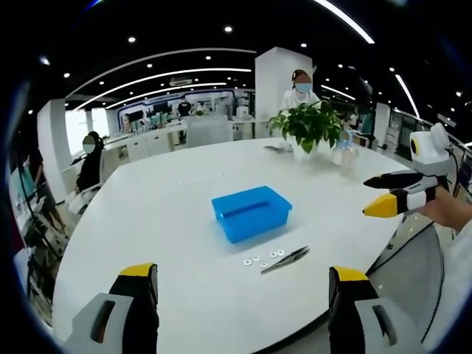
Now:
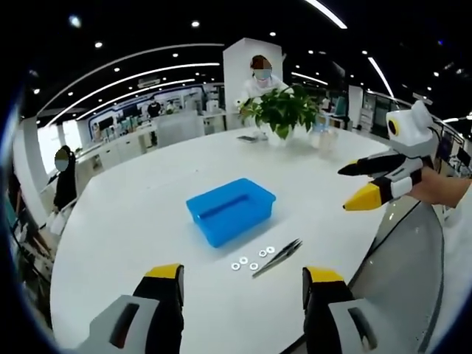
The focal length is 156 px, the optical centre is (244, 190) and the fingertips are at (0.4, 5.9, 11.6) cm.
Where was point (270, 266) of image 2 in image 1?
[278, 266]
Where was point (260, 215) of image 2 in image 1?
[276, 221]
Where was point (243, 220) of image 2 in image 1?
[261, 222]
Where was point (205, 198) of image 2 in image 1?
[228, 199]
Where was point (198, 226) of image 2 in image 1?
[219, 223]
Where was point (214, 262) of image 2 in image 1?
[229, 256]
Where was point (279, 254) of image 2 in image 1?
[287, 257]
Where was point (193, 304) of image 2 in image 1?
[205, 292]
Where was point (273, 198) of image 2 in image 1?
[289, 207]
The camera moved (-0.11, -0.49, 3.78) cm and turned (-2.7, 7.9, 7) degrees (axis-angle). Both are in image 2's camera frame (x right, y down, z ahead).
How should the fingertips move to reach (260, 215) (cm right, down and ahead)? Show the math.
Same point in image 1: (276, 221)
Lens distortion: small
Without the rotation = (276, 221) rotated by (2.7, -7.9, -7) degrees = (257, 210)
Disparity in y = 210 - 215 = -5 px, too small to triangulate
Depth by eye ≈ 33.5 cm
Right of the camera = (x - centre x) × depth / focal length = (260 - 244) × 33.5 / 156 = 3.4 cm
Down from the camera = (y - centre y) × depth / focal length = (215 - 190) × 33.5 / 156 = 5.4 cm
Offset = (right, down, depth) - fingertips = (3.4, 5.4, 33.5) - (0.4, 5.9, 11.6) = (3.0, -0.5, 21.9) cm
Is that point where the fingertips would close? no
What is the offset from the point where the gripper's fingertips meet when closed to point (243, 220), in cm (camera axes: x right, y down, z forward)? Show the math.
Same point in image 1: (261, 222)
Lens distortion: small
Without the rotation = (261, 222) rotated by (2.7, -7.9, -7) degrees = (243, 213)
Disparity in y = 213 - 220 = -7 px, too small to triangulate
Depth by eye ≈ 30.4 cm
Right of the camera = (x - centre x) × depth / focal length = (243 - 244) × 30.4 / 156 = -0.2 cm
Down from the camera = (y - centre y) × depth / focal length = (220 - 190) × 30.4 / 156 = 5.8 cm
Offset = (right, down, depth) - fingertips = (-0.2, 5.8, 30.4) - (0.4, 5.9, 11.6) = (-0.6, -0.1, 18.8) cm
Is that point where the fingertips would close? no
